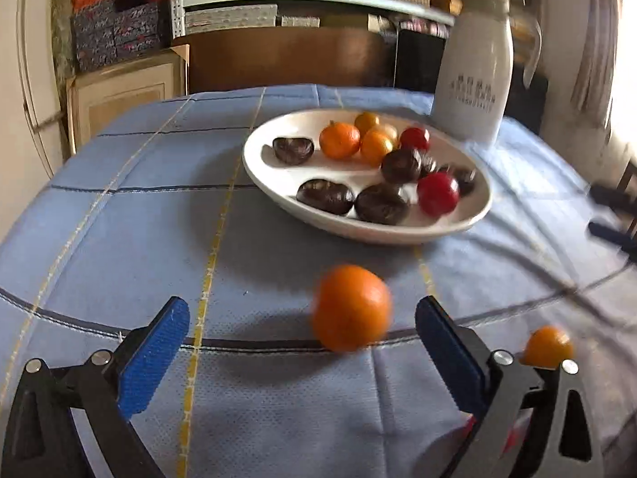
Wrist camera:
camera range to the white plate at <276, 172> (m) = 0.27
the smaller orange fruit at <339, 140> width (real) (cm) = 4
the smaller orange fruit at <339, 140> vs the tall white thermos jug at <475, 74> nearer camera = smaller orange fruit
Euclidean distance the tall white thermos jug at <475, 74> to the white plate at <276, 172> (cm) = 36
